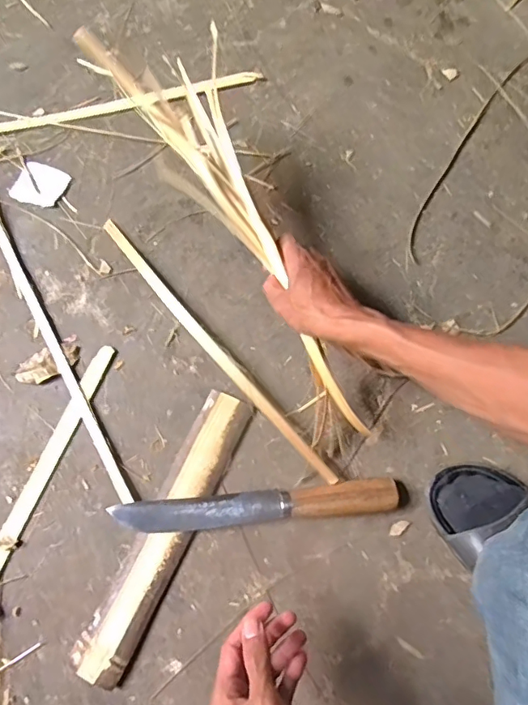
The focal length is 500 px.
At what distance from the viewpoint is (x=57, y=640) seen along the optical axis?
51.5 cm

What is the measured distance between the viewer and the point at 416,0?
746 mm

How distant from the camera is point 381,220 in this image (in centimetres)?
64.8

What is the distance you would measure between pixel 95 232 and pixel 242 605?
476mm

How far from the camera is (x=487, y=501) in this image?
20.27 inches

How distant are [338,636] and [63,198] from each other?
617 mm

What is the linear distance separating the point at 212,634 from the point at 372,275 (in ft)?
1.457

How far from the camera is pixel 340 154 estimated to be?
0.675 meters

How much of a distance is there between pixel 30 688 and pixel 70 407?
0.284m

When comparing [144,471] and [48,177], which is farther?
[48,177]

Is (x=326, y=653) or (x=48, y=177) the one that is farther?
(x=48, y=177)

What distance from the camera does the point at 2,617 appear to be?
1.699 ft

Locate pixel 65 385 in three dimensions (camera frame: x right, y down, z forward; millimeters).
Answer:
(-232, 38, 587)

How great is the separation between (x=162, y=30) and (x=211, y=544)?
70.9 cm

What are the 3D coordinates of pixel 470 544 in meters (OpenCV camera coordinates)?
(0.212, 0.198, 0.516)

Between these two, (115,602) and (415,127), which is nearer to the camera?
(115,602)

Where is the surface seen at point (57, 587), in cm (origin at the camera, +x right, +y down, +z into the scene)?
(-21.9, 24.8, 53.1)

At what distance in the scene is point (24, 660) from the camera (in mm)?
508

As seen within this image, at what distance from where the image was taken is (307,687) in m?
0.504

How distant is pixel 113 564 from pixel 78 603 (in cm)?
5.1

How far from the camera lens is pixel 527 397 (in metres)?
0.353
